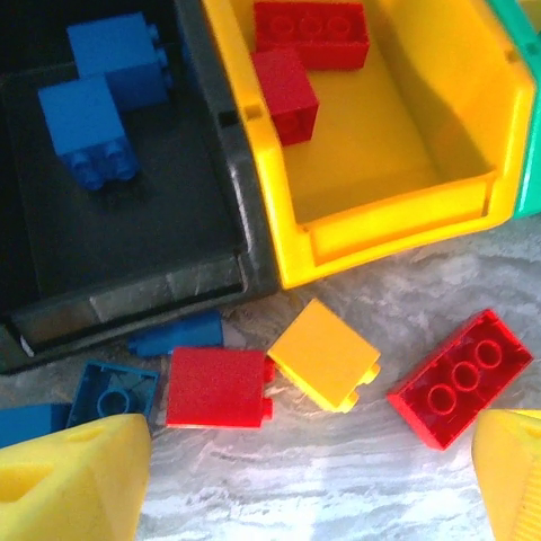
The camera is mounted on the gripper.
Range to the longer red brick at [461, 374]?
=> 207 mm
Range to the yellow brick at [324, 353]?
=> 190 mm
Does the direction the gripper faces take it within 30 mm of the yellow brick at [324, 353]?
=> no
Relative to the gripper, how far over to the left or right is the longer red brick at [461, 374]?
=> right: 72 mm
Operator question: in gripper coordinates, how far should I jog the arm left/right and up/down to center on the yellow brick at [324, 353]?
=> right: 7 mm; down: 42 mm
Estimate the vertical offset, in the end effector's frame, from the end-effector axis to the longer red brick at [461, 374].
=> down: 61 mm
